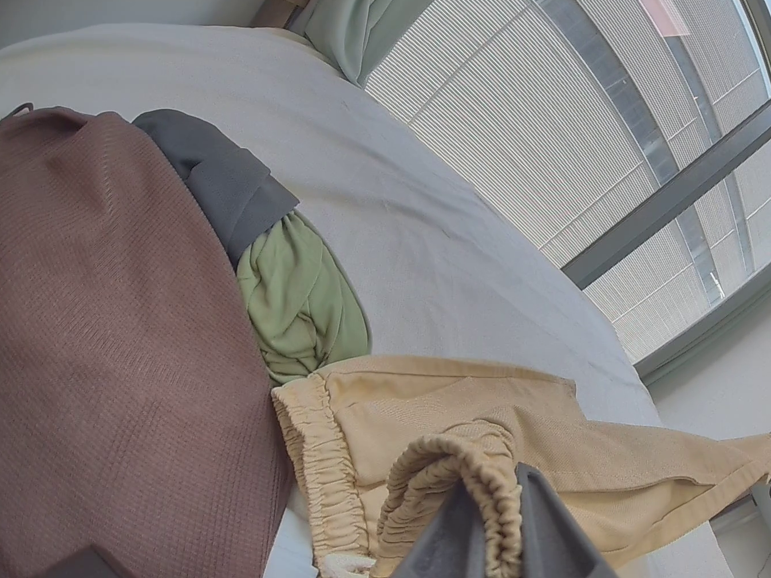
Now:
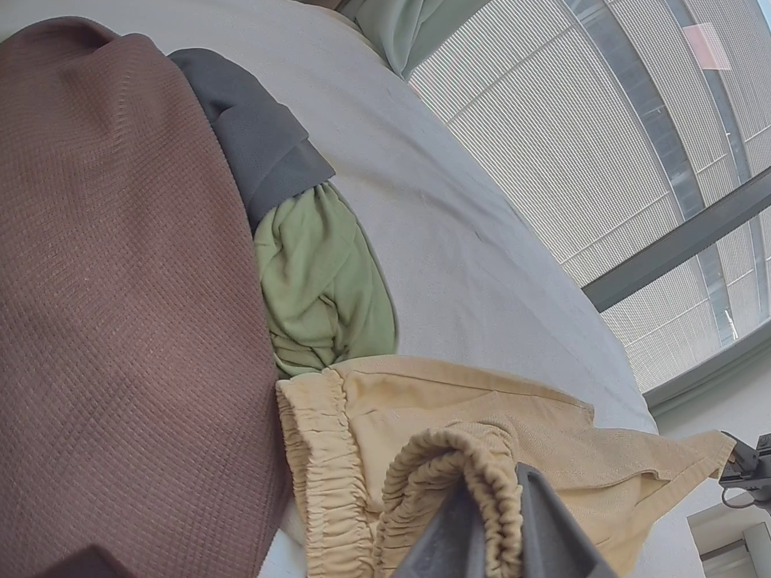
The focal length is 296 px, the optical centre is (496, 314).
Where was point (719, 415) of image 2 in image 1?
[712, 376]
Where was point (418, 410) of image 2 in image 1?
[395, 400]
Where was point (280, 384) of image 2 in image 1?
[274, 391]
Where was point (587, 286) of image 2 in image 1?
[569, 264]
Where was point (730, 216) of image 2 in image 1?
[704, 178]
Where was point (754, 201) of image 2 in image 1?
[725, 161]
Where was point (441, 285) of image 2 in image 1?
[410, 287]
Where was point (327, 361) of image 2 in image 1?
[311, 368]
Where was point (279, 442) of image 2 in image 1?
[279, 438]
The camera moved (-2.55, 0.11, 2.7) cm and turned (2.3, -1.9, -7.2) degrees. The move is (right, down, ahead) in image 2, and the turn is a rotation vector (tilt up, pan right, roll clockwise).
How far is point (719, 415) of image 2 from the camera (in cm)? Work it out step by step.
Same point in image 1: (712, 376)
Lens distortion: too large to triangulate
Depth by eye: about 158.5 cm
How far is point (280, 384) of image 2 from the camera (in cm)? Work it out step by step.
Same point in image 1: (274, 391)
Lens distortion: too large to triangulate
Depth by eye: about 11.3 cm
